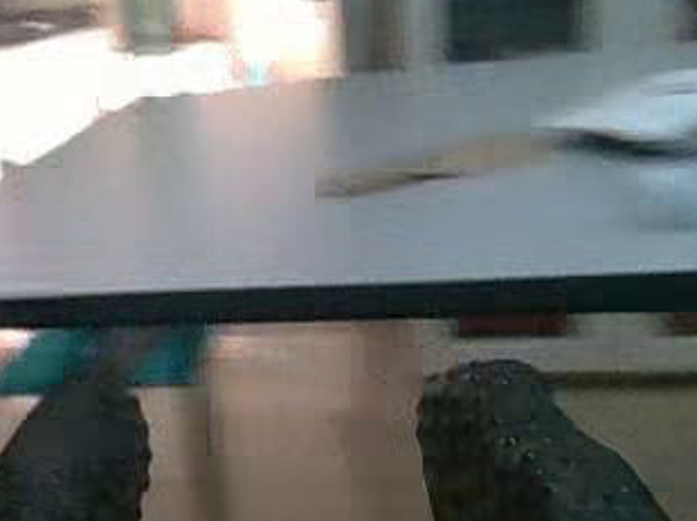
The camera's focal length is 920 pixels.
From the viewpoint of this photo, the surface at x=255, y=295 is 0.470 m away.
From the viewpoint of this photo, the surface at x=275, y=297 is 0.470 m away.
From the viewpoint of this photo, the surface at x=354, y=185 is 0.626 m away.
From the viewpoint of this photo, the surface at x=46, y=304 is 0.487 m away.
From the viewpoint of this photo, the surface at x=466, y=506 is 0.085 m away.
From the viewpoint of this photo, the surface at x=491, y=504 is 0.081 m away.
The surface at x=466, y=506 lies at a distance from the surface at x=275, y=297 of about 0.388 m.
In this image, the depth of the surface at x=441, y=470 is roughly 0.093 m.
